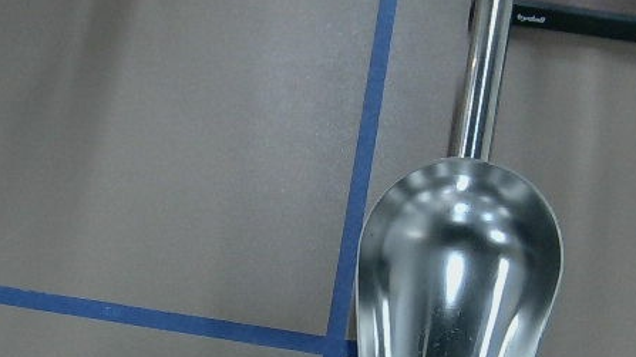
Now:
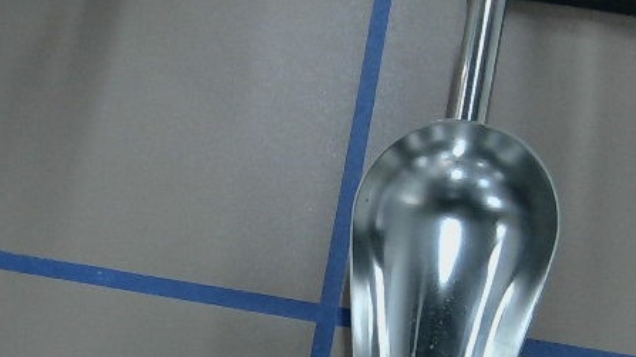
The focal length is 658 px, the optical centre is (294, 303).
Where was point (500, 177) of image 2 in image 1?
[503, 212]
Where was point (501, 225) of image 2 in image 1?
[504, 259]
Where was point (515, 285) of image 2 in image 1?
[519, 319]
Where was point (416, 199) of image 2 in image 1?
[420, 233]
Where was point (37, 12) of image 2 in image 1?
[39, 43]
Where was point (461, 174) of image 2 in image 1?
[464, 208]
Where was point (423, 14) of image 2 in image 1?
[424, 43]
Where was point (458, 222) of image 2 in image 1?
[462, 256]
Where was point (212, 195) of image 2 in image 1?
[217, 228]
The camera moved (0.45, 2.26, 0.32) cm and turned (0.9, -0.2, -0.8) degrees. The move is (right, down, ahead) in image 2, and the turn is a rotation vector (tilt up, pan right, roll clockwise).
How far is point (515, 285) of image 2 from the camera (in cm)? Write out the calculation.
Match in image 1: (519, 319)
Lens distortion: small
Without the rotation = (519, 319) rotated by (-0.9, 0.2, 0.8) degrees = (521, 333)
Shift in y = 333 - 285 = 48 px
Pixels from centre = 333 - 303 = 30 px
Depth = (focal length * move down - pixels from centre * move ahead) / shift = (658 * 2.26 - 30 * 0.32) / 48 = (1487.08 - 9.6) / 48 = 1477.48 / 48 = 30.8 cm
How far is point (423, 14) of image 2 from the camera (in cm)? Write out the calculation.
Match in image 1: (424, 43)
Lens distortion: small
Without the rotation = (424, 43) rotated by (-0.9, 0.2, 0.8) degrees = (429, 57)
Shift in y = 57 - 14 = 43 px
Pixels from centre = 57 - 303 = -246 px
Depth = (focal length * move down - pixels from centre * move ahead) / shift = (658 * 2.26 - (-246) * 0.32) / 43 = (1487.08 - (-78.72)) / 43 = 1565.8 / 43 = 36.4 cm
